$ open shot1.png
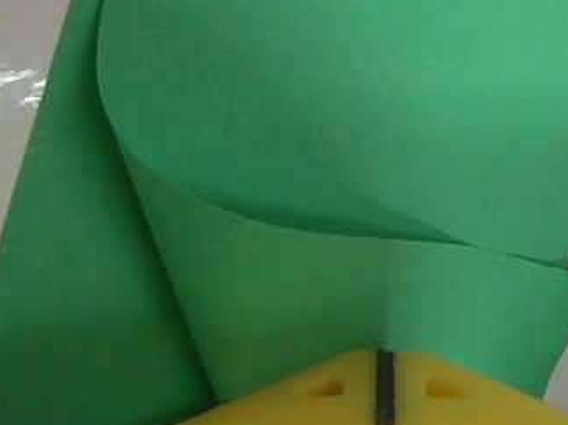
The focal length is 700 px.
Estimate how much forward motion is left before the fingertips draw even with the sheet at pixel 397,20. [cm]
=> About 1.9 cm.
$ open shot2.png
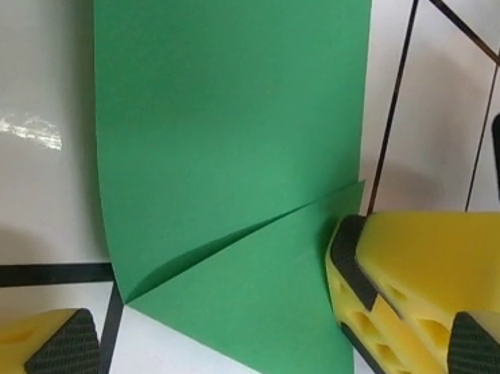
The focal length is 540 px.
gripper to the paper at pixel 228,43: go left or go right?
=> Left.
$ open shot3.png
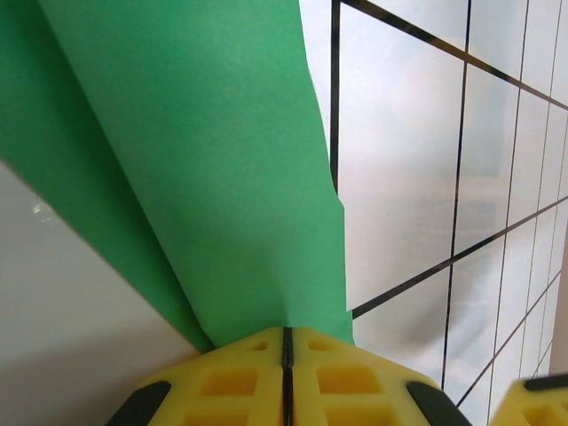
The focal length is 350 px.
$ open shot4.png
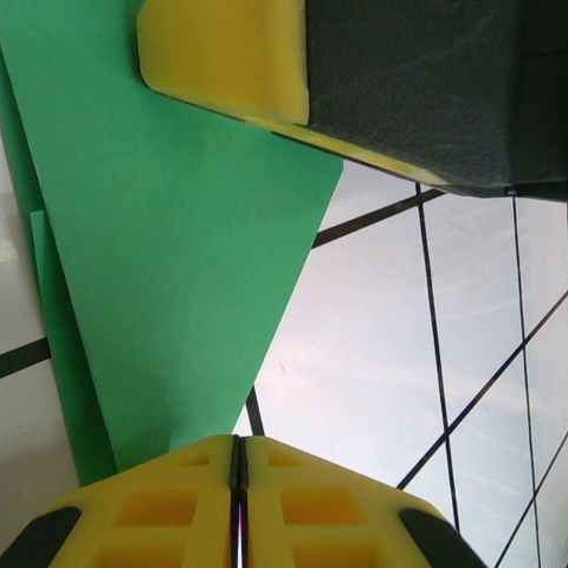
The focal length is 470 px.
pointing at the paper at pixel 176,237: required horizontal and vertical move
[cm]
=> 1.4 cm to the left, then 3.7 cm up.
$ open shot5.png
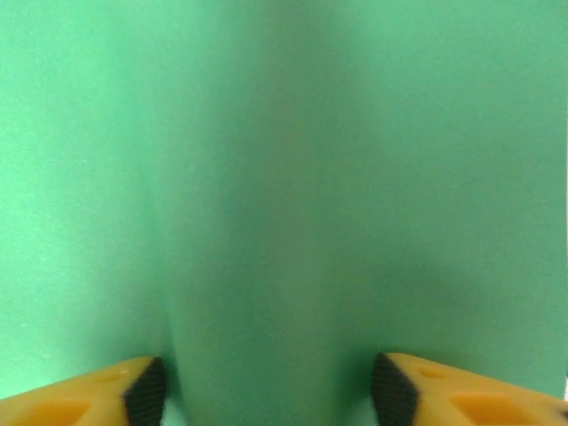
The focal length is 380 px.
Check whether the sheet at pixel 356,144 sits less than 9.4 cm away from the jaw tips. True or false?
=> True.
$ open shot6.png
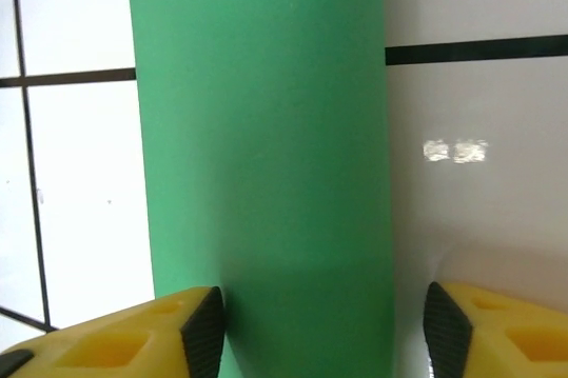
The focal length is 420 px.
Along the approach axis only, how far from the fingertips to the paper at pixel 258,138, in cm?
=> About 0.6 cm.
